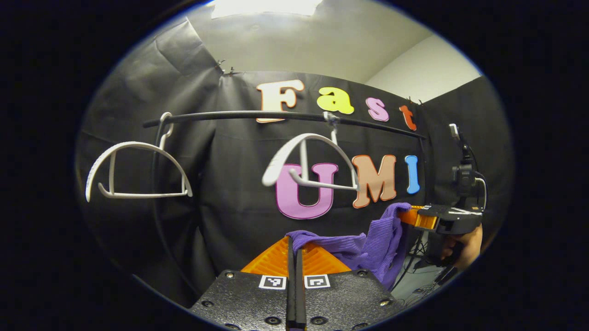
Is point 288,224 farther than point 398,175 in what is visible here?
No

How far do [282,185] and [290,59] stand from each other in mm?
1867

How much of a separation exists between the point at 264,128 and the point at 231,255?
685 millimetres

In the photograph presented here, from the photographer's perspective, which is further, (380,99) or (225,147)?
(380,99)

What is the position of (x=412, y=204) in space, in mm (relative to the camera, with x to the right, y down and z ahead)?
(795, 280, 709)

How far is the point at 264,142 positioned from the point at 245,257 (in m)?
0.602

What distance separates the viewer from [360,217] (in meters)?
0.644

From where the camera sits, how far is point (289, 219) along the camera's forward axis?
0.595m

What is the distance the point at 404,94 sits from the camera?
110.4 centimetres

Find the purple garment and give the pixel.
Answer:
(368, 246)

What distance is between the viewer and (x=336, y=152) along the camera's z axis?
680 mm

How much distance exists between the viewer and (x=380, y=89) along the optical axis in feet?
2.858

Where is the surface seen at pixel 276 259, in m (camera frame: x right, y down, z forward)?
(-0.013, 0.080, 0.092)

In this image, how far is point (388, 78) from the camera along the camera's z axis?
1.292 meters

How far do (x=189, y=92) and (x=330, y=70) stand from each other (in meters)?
1.942

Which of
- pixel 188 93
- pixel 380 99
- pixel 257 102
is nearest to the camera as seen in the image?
pixel 188 93

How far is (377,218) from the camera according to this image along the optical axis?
66.1 centimetres

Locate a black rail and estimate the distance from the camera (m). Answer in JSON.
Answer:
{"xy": [257, 115], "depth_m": 0.254}

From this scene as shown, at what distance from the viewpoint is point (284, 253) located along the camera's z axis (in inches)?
4.08
